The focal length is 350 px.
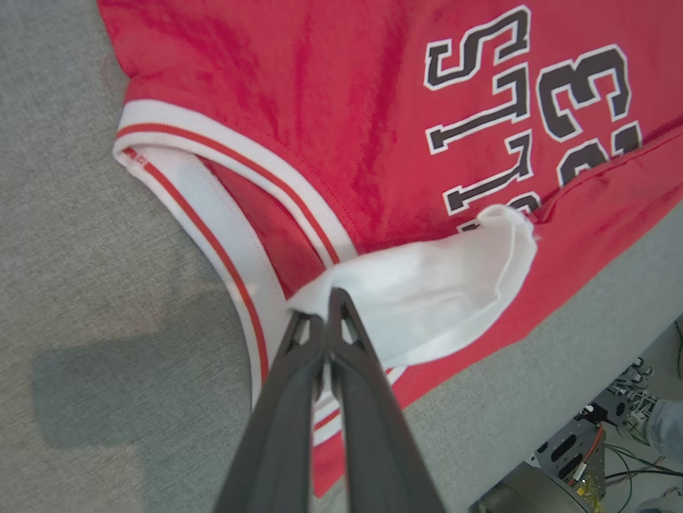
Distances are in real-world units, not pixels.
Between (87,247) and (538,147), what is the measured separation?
0.773 ft

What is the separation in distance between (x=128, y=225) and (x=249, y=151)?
0.195ft

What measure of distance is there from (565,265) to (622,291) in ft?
0.330

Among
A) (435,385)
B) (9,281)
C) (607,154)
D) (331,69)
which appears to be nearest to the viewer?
(9,281)

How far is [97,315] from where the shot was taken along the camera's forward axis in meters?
0.140

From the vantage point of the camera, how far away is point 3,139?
129 millimetres

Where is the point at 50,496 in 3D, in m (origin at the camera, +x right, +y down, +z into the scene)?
(-0.125, 0.103, 0.136)

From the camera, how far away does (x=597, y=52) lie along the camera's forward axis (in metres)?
0.222

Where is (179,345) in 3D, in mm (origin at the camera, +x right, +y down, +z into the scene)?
(-72, 39, 151)

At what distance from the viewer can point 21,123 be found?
0.131 m

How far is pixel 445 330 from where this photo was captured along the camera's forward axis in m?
0.136

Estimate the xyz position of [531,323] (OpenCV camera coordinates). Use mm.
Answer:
(118, 42, 216)

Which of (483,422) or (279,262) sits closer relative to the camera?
(279,262)

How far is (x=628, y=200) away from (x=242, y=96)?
0.789 ft

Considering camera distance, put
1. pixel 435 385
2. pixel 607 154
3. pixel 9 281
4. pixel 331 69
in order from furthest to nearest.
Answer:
pixel 607 154
pixel 435 385
pixel 331 69
pixel 9 281

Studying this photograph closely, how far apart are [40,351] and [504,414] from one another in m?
0.260

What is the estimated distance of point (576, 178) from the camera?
210 mm

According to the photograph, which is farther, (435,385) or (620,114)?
(620,114)

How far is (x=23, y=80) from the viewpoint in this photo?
13.2 cm

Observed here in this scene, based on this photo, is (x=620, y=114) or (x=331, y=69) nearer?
(x=331, y=69)

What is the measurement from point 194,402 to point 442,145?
176mm

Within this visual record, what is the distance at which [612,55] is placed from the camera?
0.227m

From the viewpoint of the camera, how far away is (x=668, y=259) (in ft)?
0.958
